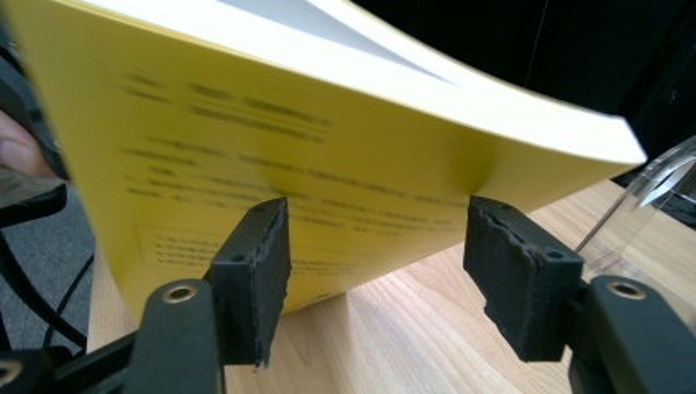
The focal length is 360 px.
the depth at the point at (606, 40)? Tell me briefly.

Somewhere near 49.7 in.

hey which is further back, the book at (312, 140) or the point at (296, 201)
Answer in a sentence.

The more distant is the point at (296, 201).

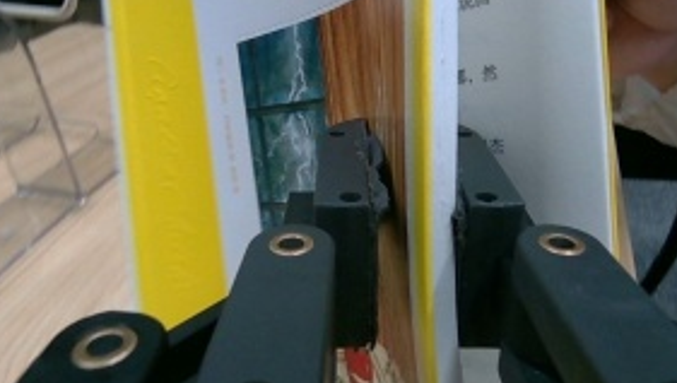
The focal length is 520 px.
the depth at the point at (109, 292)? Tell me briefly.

Somewhere near 10.9 in.

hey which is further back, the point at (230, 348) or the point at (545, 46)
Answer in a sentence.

The more distant is the point at (545, 46).

